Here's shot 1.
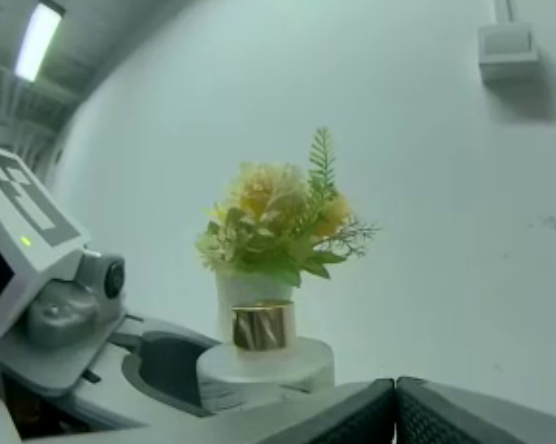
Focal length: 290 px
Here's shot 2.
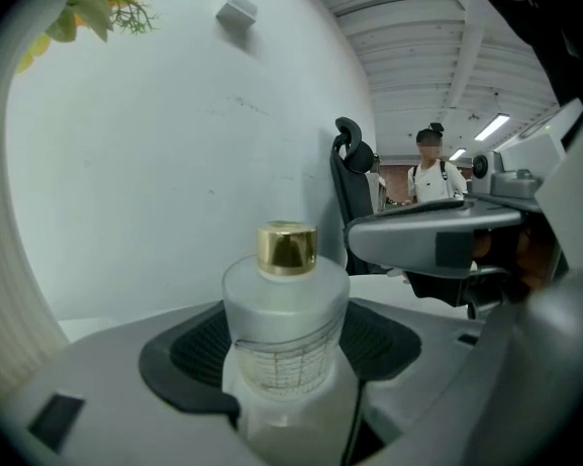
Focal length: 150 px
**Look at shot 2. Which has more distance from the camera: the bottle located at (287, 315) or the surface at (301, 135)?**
The surface at (301, 135).

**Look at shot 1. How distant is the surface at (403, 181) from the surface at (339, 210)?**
Roughly 7.3 inches.

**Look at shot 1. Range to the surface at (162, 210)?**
Roughly 35.0 inches.

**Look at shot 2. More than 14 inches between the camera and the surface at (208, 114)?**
No.

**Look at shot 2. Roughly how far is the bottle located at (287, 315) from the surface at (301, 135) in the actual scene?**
Roughly 18.3 inches.

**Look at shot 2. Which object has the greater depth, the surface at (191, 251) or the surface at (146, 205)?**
The surface at (191, 251).

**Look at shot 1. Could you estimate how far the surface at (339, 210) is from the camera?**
Roughly 10.0 inches.

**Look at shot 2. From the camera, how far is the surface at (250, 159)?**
Roughly 10.7 inches.

